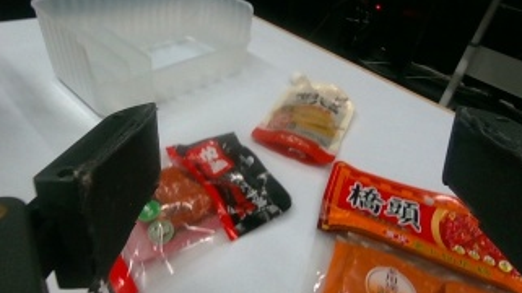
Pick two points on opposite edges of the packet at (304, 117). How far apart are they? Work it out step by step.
True size ≈ 8.7 cm
Opposite edges: (276, 105), (343, 134)
Size in the image = √((343 − 276)² + (134 − 105)²) = 73 px
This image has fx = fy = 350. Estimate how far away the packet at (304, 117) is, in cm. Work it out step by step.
Depth = focal length × true size / size in the image = 350 × 8.7 / 73 = 41.7 cm
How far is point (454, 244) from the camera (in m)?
0.29
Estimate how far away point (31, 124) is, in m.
0.35
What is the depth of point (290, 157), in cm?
36.8
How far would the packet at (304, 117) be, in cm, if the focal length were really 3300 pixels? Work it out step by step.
Depth = focal length × true size / size in the image = 3300 × 8.7 / 73 = 393.3 cm
